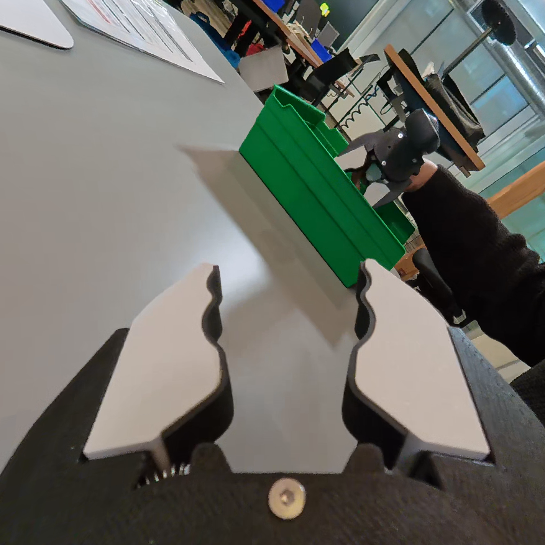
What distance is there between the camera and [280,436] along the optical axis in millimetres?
219

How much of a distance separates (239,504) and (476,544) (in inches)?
1.39

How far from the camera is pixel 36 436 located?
6.5 cm

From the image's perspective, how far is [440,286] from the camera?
1869 millimetres

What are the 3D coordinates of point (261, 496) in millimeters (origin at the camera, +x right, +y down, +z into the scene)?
(-2, 37, 48)

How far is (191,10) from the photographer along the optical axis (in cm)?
376.3

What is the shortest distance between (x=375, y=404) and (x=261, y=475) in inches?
1.15

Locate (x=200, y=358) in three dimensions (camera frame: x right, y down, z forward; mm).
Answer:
(-18, 23, 81)

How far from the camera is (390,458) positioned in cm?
6.4

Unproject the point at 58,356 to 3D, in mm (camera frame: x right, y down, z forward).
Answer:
(-107, 43, 161)

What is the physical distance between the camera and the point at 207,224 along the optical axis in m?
0.32

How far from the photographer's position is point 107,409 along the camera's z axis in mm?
69

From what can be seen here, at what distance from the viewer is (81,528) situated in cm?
4.7

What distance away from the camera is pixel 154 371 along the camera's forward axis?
0.255ft
